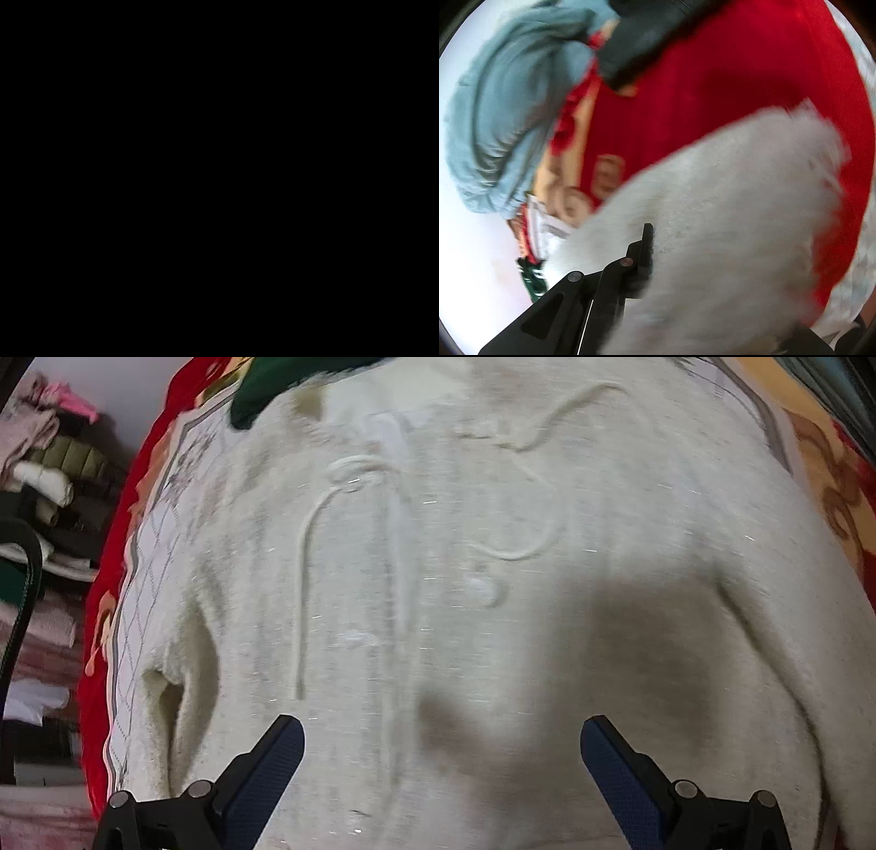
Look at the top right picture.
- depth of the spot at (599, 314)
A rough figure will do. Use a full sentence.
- The picture puts the spot at (599, 314) at a depth of 44 mm.
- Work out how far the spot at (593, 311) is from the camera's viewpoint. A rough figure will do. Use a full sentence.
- The distance from the camera to the spot at (593, 311) is 45 mm.
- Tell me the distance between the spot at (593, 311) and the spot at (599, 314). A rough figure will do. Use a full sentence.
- The distance from the spot at (593, 311) to the spot at (599, 314) is 3 mm.
